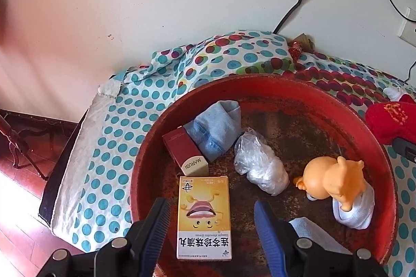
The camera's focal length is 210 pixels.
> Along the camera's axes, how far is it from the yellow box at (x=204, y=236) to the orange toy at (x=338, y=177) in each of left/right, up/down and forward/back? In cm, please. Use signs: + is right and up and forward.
[12.5, 5.3, -1.3]
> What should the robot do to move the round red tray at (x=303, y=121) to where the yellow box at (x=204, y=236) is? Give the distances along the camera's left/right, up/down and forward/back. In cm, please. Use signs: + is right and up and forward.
[-14.3, -11.9, -10.8]
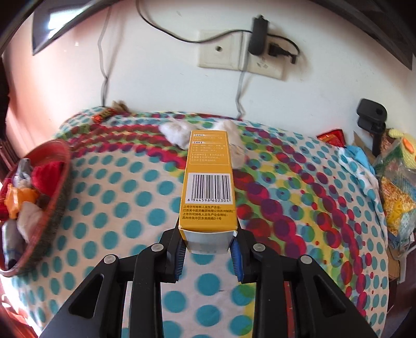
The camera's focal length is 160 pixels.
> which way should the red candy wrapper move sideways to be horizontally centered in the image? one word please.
left
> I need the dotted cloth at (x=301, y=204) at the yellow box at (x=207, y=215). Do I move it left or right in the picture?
left
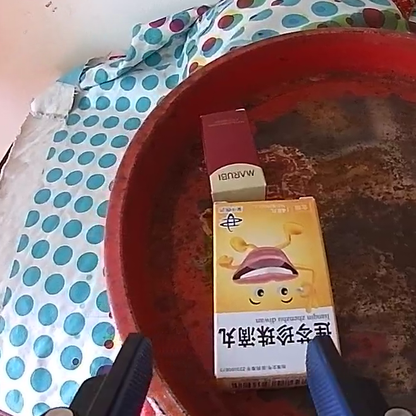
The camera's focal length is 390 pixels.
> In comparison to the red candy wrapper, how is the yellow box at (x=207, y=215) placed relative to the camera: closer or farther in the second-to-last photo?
closer
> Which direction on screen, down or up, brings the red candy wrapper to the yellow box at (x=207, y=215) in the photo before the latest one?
down
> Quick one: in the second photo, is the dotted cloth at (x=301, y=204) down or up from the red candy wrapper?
down
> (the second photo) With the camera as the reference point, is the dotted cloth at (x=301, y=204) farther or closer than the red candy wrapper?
closer
